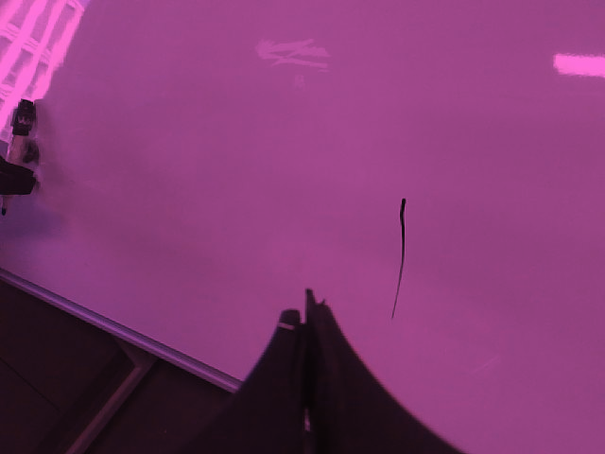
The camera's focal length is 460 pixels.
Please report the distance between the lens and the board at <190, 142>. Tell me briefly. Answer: The camera is 44.3 centimetres from the board at <190, 142>.
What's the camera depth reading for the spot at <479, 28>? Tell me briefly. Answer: I'd estimate 30.5 centimetres.
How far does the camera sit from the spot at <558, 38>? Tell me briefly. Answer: Close to 28.4 centimetres.
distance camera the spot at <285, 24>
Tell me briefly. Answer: 37.5 centimetres from the camera.
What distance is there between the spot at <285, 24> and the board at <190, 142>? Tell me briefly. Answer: They're about 14.2 centimetres apart.
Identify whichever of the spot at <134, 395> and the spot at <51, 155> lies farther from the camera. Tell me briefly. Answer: The spot at <134, 395> lies farther out.
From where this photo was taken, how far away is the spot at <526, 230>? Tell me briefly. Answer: Roughly 30.8 centimetres.
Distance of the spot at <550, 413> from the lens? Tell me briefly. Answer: Maybe 31.7 centimetres.
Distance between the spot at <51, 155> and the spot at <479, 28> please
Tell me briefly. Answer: Close to 47.7 centimetres.
